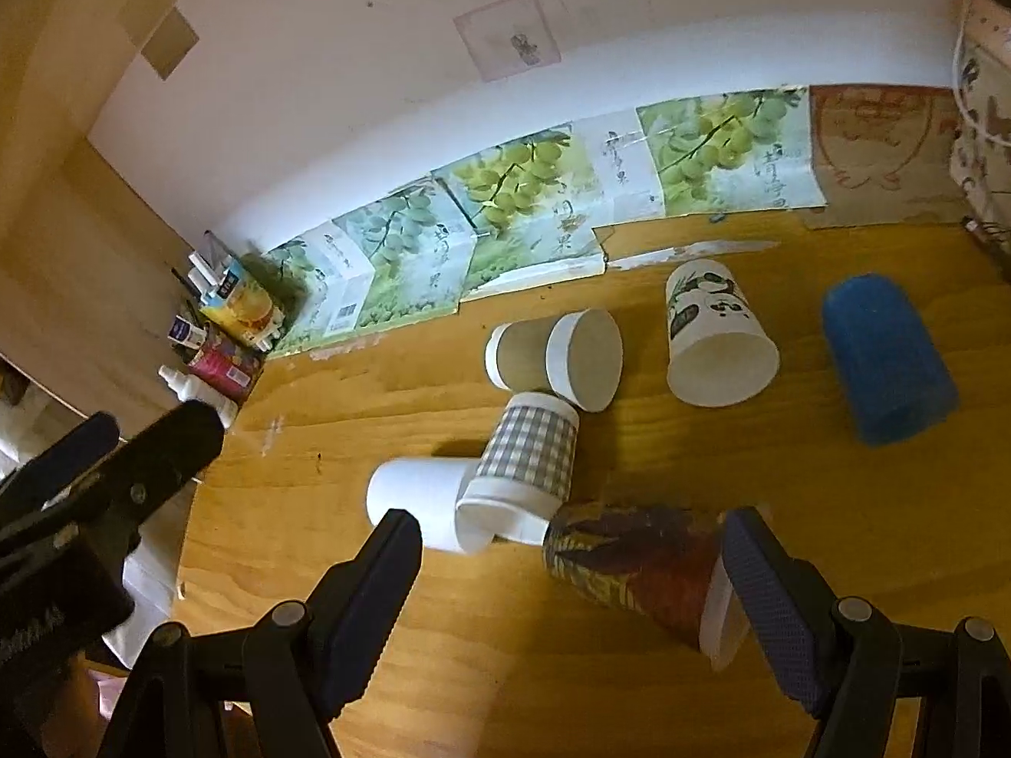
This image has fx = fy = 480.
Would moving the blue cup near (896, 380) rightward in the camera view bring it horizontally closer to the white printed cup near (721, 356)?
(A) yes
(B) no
B
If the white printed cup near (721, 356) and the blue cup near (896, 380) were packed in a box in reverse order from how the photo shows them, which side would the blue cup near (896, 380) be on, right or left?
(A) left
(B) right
A
